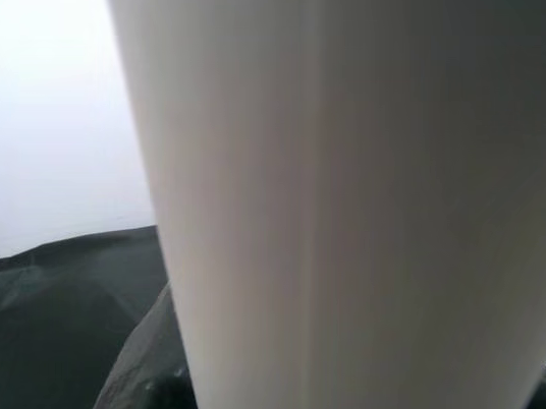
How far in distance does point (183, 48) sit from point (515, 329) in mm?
51

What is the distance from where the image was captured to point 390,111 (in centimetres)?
3.9

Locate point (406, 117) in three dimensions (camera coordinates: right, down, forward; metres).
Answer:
(0.013, -0.008, 0.039)

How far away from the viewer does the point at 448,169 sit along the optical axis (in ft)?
0.133

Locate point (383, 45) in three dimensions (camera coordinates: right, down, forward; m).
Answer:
(0.010, -0.014, 0.036)

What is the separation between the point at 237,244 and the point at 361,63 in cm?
2.4

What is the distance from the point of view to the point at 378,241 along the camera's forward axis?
0.044 m

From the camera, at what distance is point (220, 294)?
0.053 meters

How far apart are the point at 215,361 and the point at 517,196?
4.4 cm

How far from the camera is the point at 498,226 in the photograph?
0.143ft

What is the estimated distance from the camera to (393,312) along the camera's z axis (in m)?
0.049

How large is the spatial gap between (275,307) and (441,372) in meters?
0.024

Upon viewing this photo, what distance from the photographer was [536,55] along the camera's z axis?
0.120 ft

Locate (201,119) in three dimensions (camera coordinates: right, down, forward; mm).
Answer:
(-8, -9, 43)

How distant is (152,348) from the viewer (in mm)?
63

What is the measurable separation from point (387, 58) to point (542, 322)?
0.040m

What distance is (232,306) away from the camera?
0.173ft

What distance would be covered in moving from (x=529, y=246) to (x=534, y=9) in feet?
0.080
